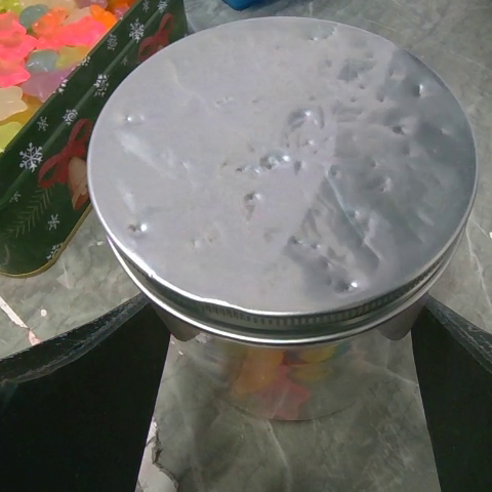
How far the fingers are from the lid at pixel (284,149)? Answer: 6.9 cm
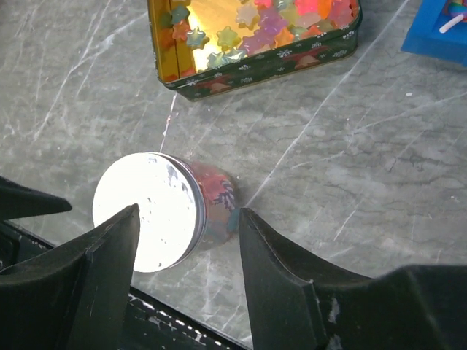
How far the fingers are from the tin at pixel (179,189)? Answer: 6.4 cm
